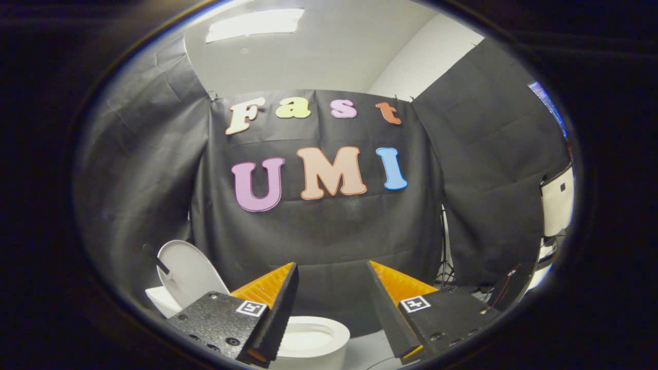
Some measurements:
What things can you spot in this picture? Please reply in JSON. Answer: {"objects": ["colourful letters", "black cloth backdrop", "ceiling light", "white toilet", "raised lid", "gripper fingers", "square black-and-white markers"]}
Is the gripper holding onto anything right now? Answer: No, the gripper's fingers are open and holding nothing.
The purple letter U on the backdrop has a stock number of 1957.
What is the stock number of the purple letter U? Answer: The purple letter U's stock number is 1957.
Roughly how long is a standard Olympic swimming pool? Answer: 50 metres
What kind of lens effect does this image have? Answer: It has a wide fisheye look, with a rounded view surrounded by dark edges.
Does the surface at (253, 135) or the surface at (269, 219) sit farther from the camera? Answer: The surface at (253, 135)
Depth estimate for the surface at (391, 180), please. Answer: ~33.1 inches
